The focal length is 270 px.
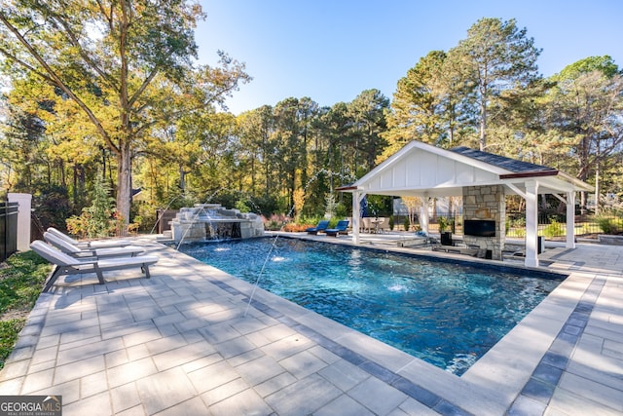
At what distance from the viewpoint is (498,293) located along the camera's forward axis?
207 inches

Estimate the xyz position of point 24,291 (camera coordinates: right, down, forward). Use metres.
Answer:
(-4.95, 1.45, 4.61)

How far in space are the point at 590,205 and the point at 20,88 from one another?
39450 millimetres

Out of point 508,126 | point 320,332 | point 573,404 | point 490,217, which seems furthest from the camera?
point 508,126

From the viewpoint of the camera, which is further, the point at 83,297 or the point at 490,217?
the point at 490,217

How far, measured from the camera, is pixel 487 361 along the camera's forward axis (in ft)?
8.28

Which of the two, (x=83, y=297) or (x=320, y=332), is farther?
(x=83, y=297)

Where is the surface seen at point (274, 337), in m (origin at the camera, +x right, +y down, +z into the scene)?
(-0.41, 1.43, 2.96)

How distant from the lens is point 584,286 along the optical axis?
499 centimetres

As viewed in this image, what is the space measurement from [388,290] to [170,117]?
1400 centimetres

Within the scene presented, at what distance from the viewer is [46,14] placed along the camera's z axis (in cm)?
987

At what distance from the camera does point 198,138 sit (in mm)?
19766

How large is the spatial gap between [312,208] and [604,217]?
63.0ft

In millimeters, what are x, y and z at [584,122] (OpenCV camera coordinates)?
(19416, -6091, 19000)

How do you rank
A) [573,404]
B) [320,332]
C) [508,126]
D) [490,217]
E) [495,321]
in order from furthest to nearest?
[508,126] → [490,217] → [495,321] → [320,332] → [573,404]

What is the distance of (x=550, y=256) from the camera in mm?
8008

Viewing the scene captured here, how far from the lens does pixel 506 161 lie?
7762 mm

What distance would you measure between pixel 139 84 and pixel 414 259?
16317 mm

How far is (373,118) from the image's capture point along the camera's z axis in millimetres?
25906

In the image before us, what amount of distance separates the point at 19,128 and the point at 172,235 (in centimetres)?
1818

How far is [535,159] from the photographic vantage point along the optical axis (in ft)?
59.5

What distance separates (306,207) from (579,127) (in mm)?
21457
